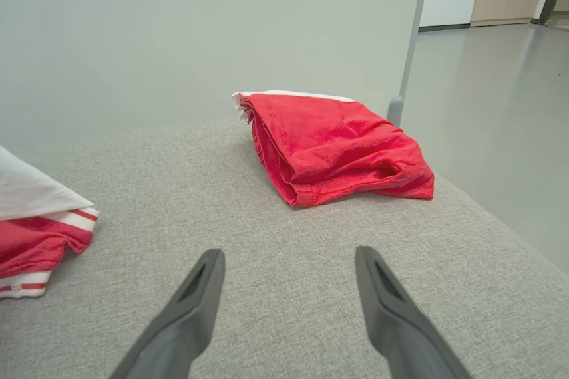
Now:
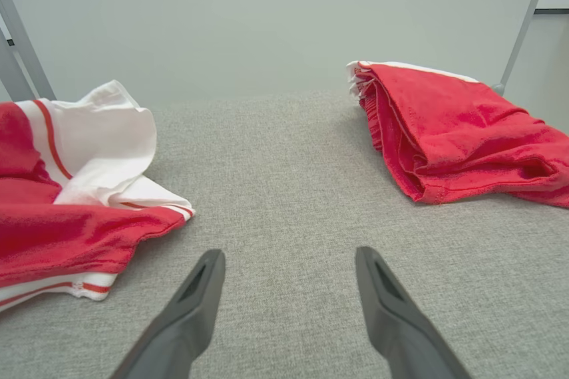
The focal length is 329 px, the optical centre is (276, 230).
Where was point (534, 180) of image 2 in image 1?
[385, 179]
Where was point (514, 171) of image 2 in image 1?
[372, 173]
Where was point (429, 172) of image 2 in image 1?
[302, 181]
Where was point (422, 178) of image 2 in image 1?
[296, 186]
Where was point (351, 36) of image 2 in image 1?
[259, 64]
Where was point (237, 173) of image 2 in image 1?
[139, 198]
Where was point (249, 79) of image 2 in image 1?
[169, 108]
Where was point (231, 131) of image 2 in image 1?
[137, 160]
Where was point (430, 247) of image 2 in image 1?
[302, 242]
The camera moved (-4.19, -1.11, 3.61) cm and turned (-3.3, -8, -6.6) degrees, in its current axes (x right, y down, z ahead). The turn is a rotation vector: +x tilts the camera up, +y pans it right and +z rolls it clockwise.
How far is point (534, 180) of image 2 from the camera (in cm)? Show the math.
In image 1: (385, 179)
Lens distortion: too large to triangulate
Depth by eye: about 21.9 cm
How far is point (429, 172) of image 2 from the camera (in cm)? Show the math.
In image 1: (302, 181)
Lens distortion: small
With the camera's turn undone = (302, 181) rotated by (3.3, 8, 6.6) degrees = (356, 166)
Disparity in x = 356 - 429 = -73 px
Pixels from centre = 356 - 276 = 80 px
Depth = (focal length * move right - pixels from centre * move ahead) / disparity = (329 * (-4.19) - 80 * 3.61) / (-73) = (-1378.51 - 288.8) / (-73) = -1667.31 / (-73) = 22.8 cm
